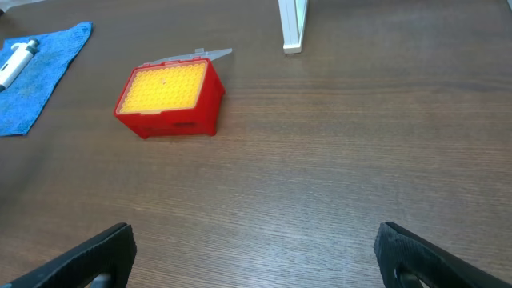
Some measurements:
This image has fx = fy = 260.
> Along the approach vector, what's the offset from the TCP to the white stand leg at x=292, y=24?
323 millimetres along the approach axis.
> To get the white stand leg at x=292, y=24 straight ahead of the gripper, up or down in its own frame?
You'd move up.
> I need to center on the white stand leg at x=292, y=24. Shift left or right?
Going by the photo, right.
